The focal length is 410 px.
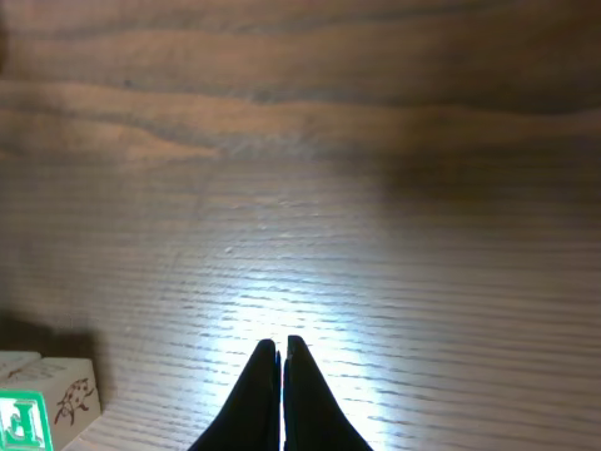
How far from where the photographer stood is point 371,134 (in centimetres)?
14.8

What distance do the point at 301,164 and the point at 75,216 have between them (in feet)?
0.350

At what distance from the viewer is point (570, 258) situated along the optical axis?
0.141 meters

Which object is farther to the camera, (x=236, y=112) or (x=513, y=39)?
(x=236, y=112)

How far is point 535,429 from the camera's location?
151 mm

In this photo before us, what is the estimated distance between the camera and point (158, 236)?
17.1 cm

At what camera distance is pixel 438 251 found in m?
0.149

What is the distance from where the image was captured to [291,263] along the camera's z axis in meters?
0.161

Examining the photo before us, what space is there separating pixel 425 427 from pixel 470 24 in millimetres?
146

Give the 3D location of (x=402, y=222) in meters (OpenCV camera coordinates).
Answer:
(0.037, -0.001, 0.150)

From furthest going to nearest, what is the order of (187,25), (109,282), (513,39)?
(109,282)
(187,25)
(513,39)

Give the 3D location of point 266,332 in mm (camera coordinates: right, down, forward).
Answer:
(-14, 44, 167)

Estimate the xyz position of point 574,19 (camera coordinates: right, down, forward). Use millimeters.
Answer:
(85, -65, 132)

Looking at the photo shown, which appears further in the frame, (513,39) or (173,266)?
(173,266)

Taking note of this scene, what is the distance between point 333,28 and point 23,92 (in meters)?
0.141

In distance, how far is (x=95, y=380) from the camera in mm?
188

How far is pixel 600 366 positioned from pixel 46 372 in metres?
0.217

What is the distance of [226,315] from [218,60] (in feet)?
0.337

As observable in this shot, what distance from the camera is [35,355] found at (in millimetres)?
189

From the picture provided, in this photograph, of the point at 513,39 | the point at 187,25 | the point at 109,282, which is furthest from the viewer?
the point at 109,282

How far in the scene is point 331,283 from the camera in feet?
0.520

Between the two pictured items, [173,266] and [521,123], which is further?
[173,266]

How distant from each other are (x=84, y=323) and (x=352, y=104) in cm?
15.5
